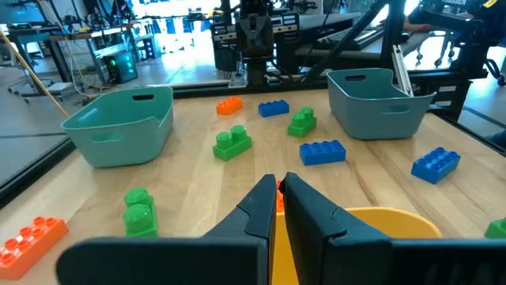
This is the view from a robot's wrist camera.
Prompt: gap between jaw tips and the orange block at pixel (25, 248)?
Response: Roughly 29.7 cm.

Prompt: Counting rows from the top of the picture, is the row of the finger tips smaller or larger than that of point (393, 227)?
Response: Smaller.

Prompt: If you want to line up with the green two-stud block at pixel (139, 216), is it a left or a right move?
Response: Left.

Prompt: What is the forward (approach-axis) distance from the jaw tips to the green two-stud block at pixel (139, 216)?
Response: Roughly 13.0 cm.

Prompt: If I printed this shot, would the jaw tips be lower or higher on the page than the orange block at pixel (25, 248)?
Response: Higher.

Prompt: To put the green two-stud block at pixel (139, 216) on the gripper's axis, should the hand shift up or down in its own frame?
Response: Down.

